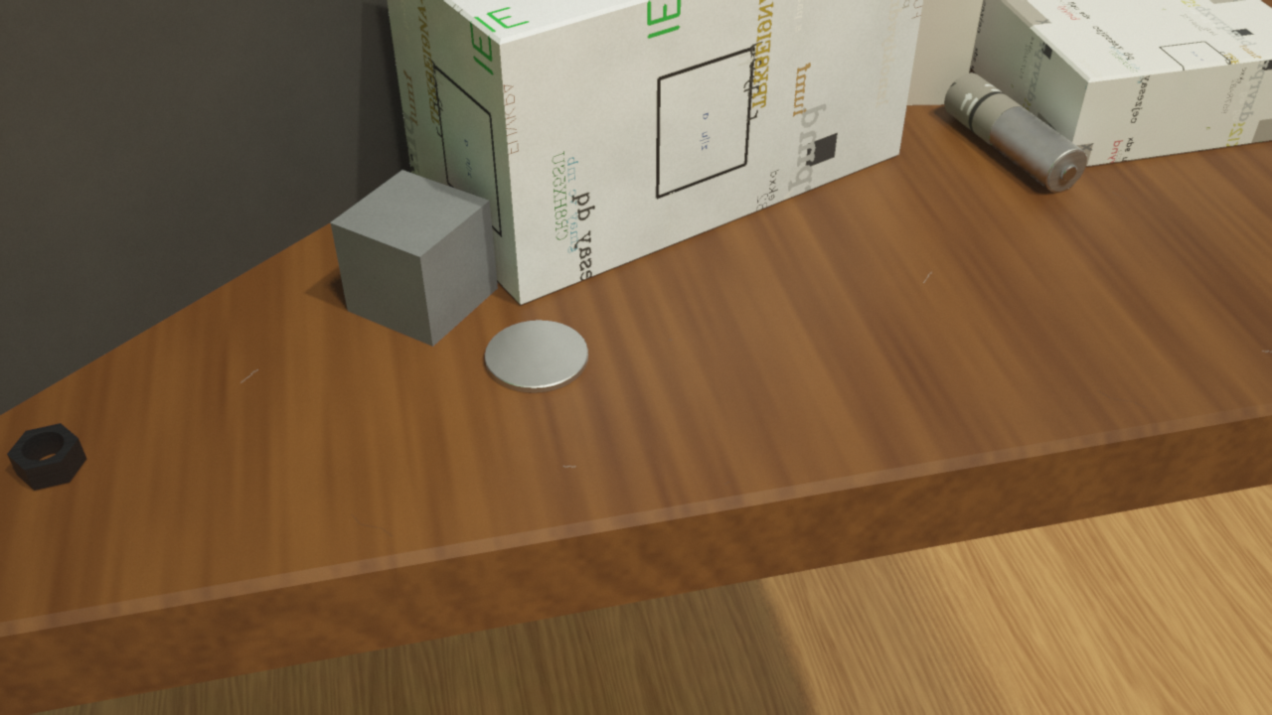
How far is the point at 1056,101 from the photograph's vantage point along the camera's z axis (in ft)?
1.20

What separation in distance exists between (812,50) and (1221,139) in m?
0.14

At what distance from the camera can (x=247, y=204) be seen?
0.32 meters

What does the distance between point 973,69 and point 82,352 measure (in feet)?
0.94

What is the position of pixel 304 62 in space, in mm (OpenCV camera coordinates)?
(-85, -76, 316)

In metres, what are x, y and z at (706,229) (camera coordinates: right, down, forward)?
(0.019, -0.035, 0.342)

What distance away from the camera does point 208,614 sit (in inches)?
9.92

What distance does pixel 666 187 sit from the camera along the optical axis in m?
0.32

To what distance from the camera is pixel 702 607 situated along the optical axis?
40.48 inches

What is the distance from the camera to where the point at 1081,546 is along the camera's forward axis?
1.08 meters

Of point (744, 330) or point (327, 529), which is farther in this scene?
point (744, 330)

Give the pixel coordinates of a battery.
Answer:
(1016, 133)

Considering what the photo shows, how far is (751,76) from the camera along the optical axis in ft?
1.05

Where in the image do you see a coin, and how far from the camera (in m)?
(536, 357), 0.300 m

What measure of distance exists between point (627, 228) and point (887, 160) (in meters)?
0.10

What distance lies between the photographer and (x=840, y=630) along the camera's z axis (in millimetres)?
1010

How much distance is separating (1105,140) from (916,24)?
0.226ft

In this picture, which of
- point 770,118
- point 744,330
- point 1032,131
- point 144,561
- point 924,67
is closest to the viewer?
point 144,561

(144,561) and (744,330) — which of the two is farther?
(744,330)
